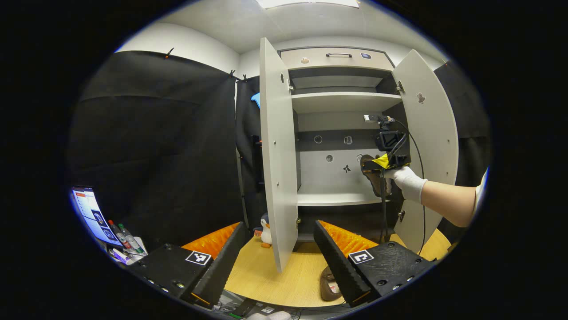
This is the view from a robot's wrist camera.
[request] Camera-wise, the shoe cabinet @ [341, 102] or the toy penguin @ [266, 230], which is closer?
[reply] shoe cabinet
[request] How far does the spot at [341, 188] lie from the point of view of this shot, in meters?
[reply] 0.64
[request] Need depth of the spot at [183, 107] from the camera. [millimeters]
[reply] 597
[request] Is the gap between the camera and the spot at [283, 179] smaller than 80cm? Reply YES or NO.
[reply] YES.
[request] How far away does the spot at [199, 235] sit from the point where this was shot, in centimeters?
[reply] 68
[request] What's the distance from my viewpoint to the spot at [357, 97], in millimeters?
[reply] 448
